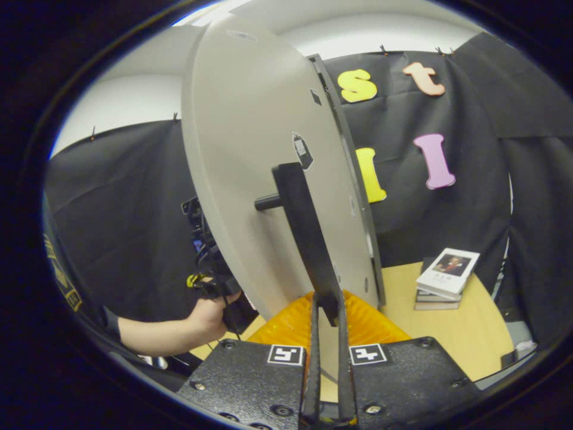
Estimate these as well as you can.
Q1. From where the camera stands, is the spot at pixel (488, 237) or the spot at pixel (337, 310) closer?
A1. the spot at pixel (337, 310)

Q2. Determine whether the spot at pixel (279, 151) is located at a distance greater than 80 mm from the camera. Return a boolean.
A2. true

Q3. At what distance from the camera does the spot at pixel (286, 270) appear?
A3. 141 mm

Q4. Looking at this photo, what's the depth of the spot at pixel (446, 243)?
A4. 704 mm

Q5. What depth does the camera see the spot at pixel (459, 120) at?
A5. 515 mm

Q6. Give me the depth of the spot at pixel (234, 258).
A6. 110 mm

